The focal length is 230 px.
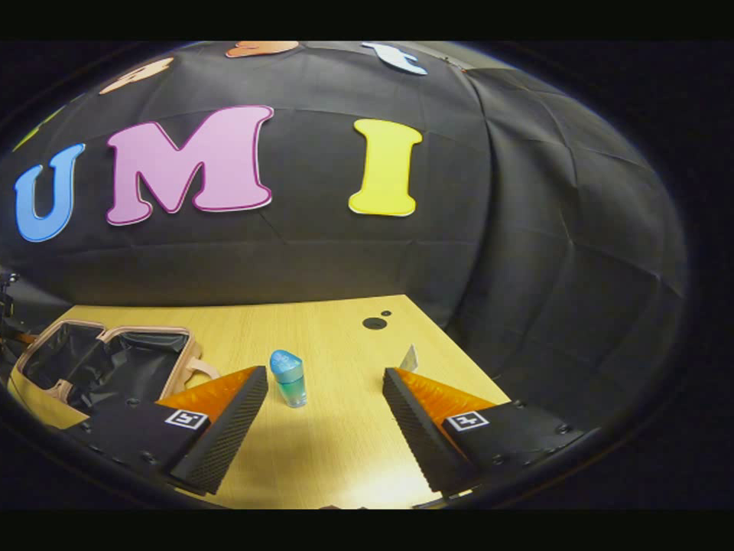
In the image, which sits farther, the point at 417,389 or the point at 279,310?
the point at 279,310

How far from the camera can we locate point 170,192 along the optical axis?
0.287 meters

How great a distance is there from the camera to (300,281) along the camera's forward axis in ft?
1.752

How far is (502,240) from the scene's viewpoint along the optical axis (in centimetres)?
62.5

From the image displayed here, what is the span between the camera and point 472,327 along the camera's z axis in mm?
760

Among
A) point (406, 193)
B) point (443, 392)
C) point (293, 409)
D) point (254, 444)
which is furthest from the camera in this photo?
point (406, 193)

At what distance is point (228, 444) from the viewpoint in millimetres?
54

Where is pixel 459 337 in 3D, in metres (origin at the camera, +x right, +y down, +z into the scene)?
(0.366, 0.253, 0.806)

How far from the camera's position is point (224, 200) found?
1.164 feet

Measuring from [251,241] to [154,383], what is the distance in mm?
382

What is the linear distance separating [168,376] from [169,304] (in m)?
0.288

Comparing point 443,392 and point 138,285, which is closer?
point 443,392

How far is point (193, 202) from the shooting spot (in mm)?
326

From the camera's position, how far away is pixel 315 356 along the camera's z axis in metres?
0.384

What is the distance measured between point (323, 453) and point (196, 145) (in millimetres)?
594

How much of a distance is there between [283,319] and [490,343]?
27.36 inches

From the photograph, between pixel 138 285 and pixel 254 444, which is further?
pixel 138 285

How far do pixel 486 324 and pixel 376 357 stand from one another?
0.515 meters

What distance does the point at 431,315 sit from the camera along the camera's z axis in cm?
78.7

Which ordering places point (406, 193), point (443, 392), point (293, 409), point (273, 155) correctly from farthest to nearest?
point (406, 193) → point (273, 155) → point (293, 409) → point (443, 392)

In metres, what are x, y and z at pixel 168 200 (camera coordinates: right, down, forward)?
(-0.367, -0.182, 0.294)

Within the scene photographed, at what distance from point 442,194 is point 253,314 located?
0.571 meters

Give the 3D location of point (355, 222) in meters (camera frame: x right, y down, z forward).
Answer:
(-0.020, -0.131, 0.493)
